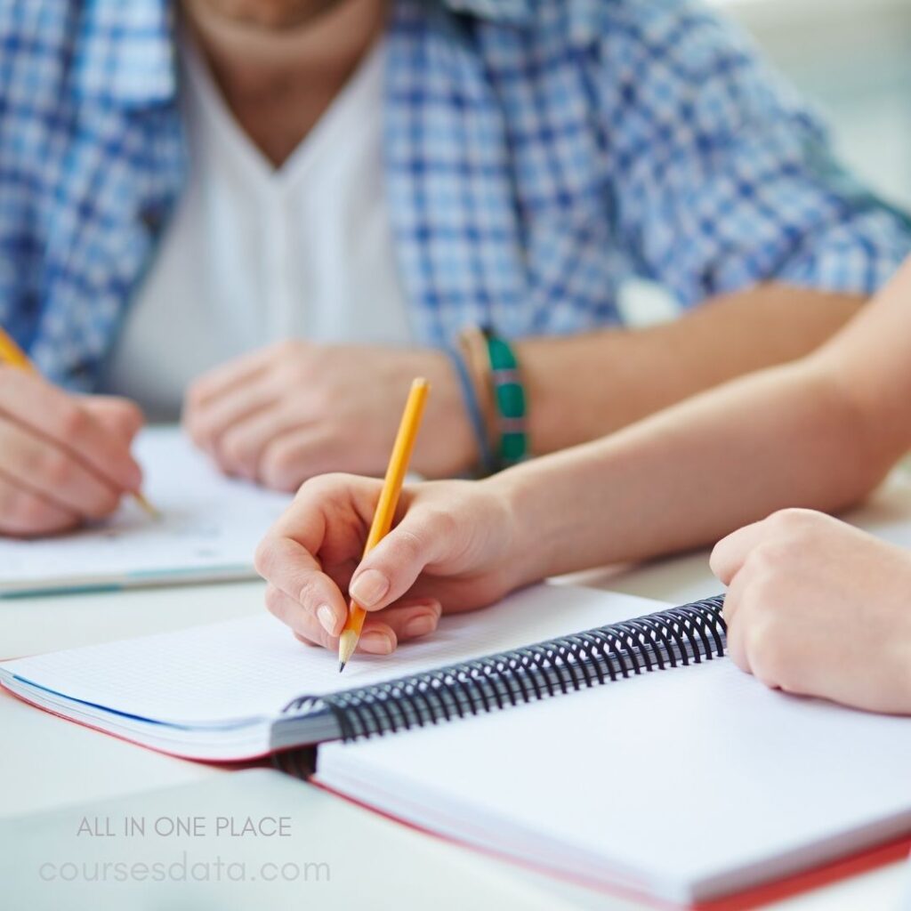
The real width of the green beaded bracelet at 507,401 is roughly 0.017m.
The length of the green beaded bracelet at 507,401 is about 0.072m.
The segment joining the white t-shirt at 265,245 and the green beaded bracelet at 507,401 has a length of 0.340m.
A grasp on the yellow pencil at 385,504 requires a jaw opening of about 0.006m.
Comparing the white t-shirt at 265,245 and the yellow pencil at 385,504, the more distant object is the white t-shirt.
